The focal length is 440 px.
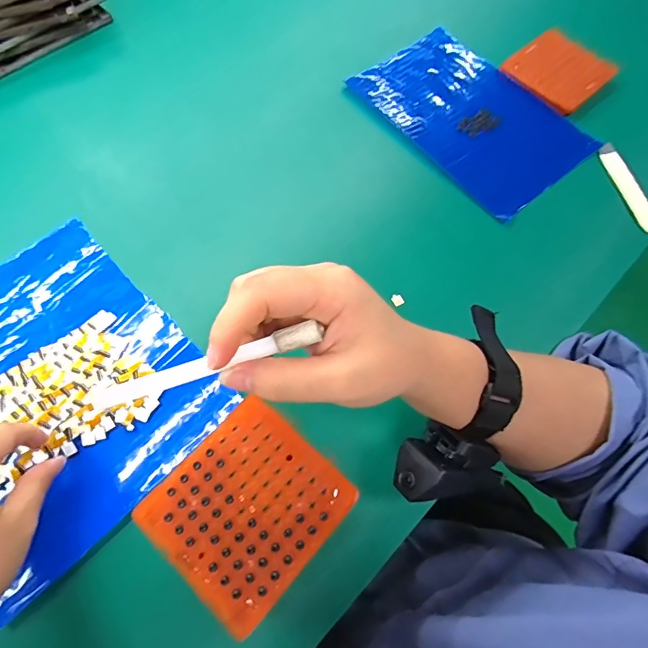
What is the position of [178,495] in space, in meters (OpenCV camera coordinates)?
(-0.077, 0.090, 0.231)

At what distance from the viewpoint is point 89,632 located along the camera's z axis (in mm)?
274

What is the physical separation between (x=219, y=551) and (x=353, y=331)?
13.1 centimetres

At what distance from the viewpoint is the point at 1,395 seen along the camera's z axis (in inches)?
12.51

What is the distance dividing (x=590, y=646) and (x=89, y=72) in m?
0.59

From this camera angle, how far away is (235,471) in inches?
9.34

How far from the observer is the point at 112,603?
285mm

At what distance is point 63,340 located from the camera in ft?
1.10

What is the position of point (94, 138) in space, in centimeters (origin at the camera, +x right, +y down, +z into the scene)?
(-21.4, -17.3, 40.8)

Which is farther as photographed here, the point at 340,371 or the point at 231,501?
the point at 231,501

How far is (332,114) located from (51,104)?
0.902 feet

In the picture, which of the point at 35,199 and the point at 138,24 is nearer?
the point at 35,199

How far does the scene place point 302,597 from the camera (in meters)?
0.28

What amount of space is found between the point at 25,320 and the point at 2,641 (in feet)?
0.70

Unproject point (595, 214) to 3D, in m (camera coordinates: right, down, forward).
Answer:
(0.253, -0.102, 0.406)

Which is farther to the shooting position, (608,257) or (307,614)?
(608,257)

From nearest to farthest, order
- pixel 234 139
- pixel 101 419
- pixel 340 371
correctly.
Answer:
pixel 340 371
pixel 101 419
pixel 234 139

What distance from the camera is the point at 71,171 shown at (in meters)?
0.40

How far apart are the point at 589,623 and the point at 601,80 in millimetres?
490

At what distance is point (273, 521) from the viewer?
227 mm

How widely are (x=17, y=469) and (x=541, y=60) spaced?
23.10 inches

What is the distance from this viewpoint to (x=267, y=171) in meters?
0.43

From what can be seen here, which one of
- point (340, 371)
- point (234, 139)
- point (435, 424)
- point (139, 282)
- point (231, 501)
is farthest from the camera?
point (234, 139)
